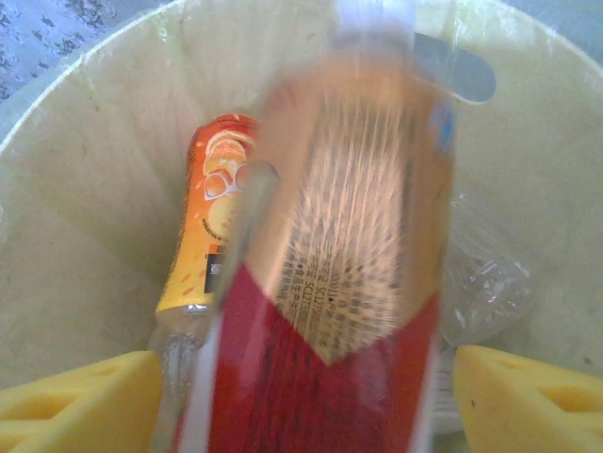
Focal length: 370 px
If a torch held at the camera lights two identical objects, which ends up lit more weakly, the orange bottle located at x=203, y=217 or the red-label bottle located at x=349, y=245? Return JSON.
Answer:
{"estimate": "the orange bottle"}
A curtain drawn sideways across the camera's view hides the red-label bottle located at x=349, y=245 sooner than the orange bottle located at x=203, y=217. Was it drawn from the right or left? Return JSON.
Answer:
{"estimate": "right"}
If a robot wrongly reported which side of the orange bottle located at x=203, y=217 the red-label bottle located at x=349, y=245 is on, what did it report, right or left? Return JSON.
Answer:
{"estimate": "left"}
